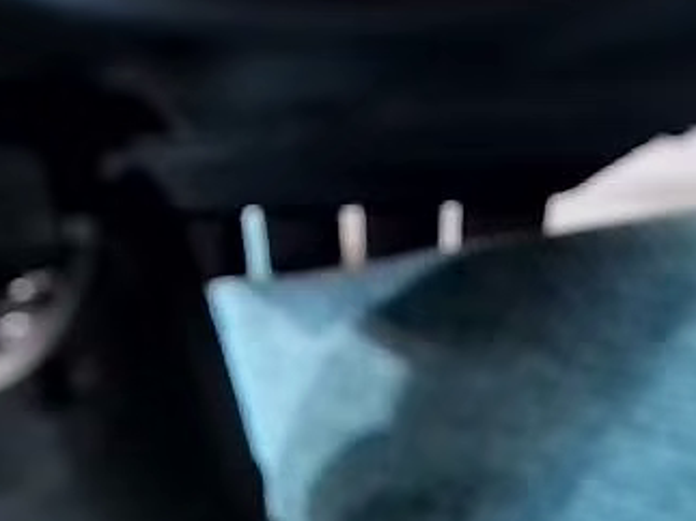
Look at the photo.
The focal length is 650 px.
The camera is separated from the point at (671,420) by 115 mm.
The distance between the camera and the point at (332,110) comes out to 65 mm.
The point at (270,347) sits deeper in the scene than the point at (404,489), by 30 mm.
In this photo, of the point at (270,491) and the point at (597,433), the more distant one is the point at (270,491).
